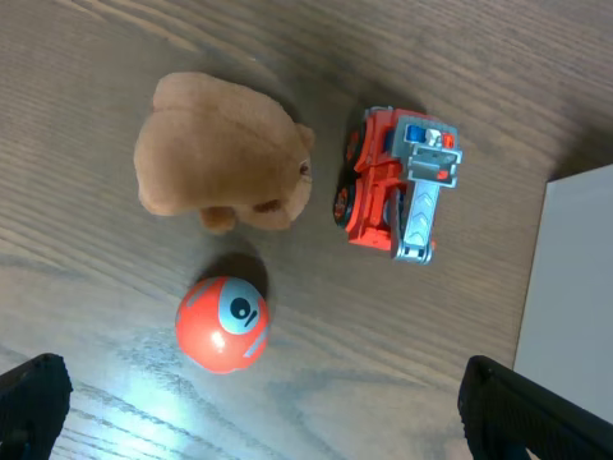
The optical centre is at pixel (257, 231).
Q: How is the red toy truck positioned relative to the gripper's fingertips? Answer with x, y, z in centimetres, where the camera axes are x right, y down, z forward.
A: [8.4, -7.8, 14.1]
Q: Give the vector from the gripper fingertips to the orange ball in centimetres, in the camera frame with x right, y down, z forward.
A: [-1.9, 1.5, 13.9]
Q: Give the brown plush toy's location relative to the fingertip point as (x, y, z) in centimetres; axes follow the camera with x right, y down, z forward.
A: [-1.7, -7.8, 11.8]
